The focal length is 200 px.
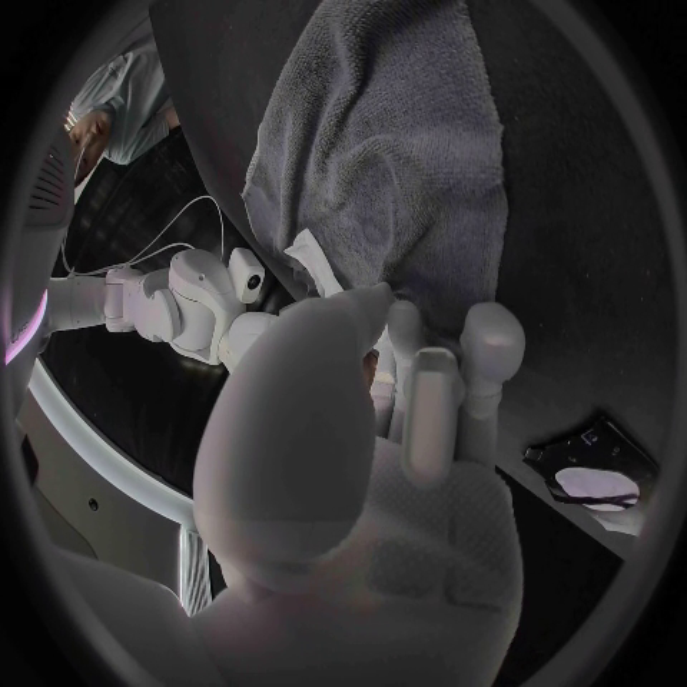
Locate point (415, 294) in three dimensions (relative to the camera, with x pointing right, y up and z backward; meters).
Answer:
(0.046, 0.026, -0.121)

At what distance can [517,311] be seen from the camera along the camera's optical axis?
6.9 cm

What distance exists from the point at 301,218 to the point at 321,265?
2.05 inches

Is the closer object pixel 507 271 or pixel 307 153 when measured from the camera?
pixel 507 271

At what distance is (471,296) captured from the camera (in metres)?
0.084

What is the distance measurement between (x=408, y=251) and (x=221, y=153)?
26.2 centimetres

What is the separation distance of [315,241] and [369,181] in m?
0.104

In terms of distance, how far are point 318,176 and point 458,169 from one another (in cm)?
8.3

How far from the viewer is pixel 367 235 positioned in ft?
0.379

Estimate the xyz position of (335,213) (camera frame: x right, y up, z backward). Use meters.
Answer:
(-0.007, 0.071, -0.121)

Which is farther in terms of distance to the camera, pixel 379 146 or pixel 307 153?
pixel 307 153

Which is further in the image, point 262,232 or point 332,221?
point 262,232

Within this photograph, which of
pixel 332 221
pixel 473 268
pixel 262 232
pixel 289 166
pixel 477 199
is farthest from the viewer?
pixel 262 232

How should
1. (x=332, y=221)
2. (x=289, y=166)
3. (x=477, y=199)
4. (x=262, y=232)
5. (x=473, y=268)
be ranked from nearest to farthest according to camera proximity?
(x=477, y=199) → (x=473, y=268) → (x=289, y=166) → (x=332, y=221) → (x=262, y=232)

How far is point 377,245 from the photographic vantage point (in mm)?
116

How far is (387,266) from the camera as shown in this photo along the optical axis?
0.386 ft

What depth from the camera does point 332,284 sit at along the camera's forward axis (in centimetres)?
21.4

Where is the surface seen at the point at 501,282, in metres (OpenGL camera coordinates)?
(0.070, 0.022, -0.068)

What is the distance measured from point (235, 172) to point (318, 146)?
0.200 m

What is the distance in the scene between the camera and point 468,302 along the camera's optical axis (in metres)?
0.088

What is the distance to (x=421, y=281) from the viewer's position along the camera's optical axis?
109 mm

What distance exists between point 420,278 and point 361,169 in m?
0.059

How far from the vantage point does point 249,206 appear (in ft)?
0.750
